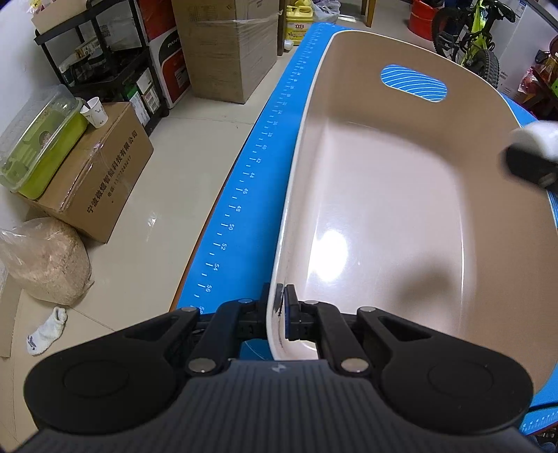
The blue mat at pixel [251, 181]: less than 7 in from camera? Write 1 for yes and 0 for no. 0
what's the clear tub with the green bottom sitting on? it's on top of a cardboard box on the floor.
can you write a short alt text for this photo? a black gripper reaches over an empty beige plastic bin on a blue surface, with boxes and other clutter on the tiled floor.
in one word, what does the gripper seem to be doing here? grasping
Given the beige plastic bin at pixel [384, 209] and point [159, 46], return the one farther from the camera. point [159, 46]
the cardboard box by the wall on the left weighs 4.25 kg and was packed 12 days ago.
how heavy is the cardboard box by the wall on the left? 4.25 kg
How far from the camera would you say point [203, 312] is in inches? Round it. 8 in
